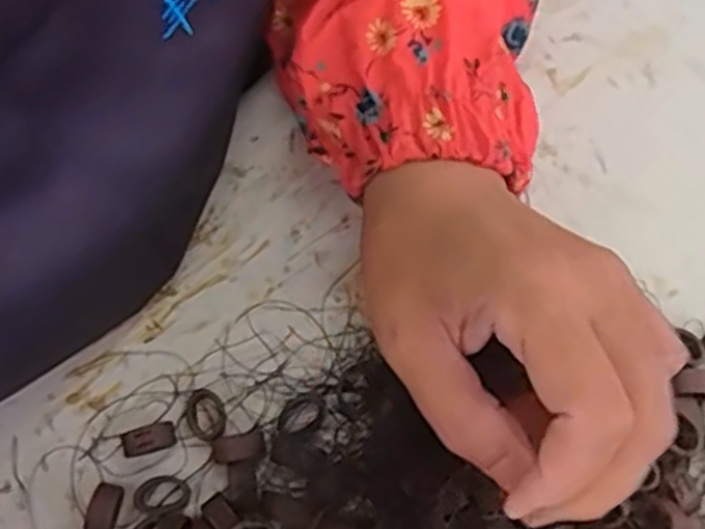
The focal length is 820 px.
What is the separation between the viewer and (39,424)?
330 millimetres

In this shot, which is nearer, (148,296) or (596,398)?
(596,398)

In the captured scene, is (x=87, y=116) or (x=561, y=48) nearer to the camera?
(x=87, y=116)

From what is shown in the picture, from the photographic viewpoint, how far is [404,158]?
28.4 centimetres

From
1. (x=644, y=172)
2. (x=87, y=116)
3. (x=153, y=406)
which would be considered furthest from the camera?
(x=644, y=172)

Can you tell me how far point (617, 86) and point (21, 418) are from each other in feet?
0.988

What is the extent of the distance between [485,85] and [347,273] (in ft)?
0.329

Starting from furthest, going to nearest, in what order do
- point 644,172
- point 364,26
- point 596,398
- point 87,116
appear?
point 644,172 > point 364,26 > point 87,116 > point 596,398

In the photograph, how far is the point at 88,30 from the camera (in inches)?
9.72

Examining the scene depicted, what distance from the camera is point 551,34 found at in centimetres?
39.6

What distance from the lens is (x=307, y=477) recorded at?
1.047 ft

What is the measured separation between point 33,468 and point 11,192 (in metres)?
0.127

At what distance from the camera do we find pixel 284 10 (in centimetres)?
35.8

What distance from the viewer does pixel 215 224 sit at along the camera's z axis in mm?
360

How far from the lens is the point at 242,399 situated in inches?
13.21

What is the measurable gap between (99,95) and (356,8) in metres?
0.100

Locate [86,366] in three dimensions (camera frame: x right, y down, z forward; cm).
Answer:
(-11.0, 4.2, 33.9)

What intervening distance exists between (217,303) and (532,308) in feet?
0.531

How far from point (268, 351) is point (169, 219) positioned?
0.224 ft

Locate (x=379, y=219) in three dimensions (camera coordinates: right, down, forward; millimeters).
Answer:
(9, -15, 279)

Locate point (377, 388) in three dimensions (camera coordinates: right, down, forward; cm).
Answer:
(1.0, 5.0, 33.6)

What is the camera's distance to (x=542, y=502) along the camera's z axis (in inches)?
9.09

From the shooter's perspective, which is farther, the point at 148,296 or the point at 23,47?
the point at 148,296
